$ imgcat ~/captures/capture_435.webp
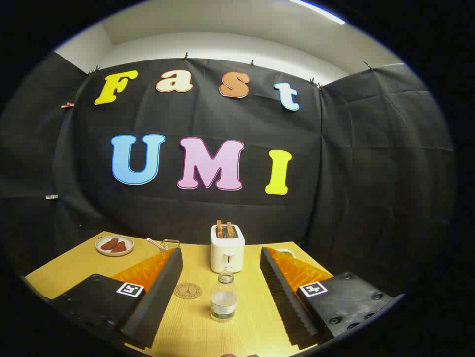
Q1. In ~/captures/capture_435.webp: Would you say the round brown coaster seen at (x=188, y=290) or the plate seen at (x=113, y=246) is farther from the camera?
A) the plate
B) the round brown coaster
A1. A

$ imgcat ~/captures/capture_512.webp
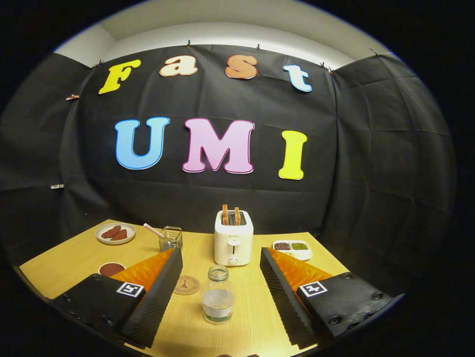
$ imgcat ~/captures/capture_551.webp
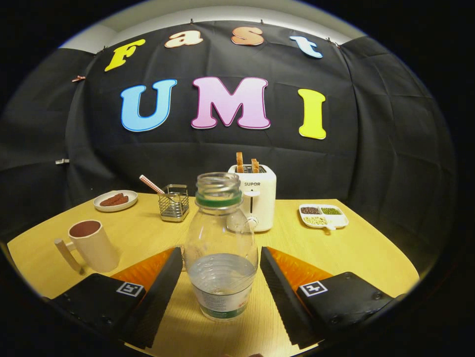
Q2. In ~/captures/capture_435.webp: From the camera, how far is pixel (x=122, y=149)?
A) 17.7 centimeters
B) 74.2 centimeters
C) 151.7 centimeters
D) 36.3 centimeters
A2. B

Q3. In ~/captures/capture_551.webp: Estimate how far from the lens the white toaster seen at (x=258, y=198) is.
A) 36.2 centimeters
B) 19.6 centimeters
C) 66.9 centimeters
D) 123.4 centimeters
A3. A

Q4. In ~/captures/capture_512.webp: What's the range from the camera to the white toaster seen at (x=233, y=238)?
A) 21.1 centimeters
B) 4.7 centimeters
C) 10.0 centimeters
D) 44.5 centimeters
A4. D

